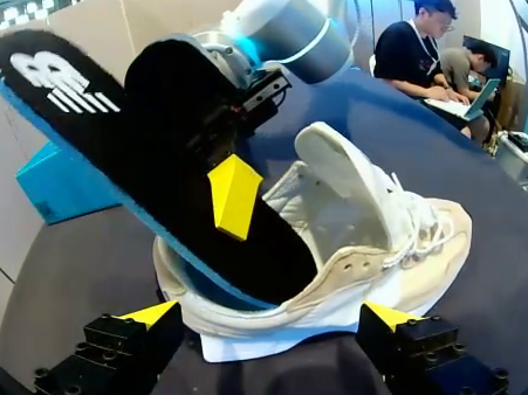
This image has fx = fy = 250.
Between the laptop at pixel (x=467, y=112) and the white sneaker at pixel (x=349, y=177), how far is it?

Somewhere around 1212 mm.

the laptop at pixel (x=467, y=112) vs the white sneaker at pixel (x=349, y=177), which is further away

The laptop lies farther out.

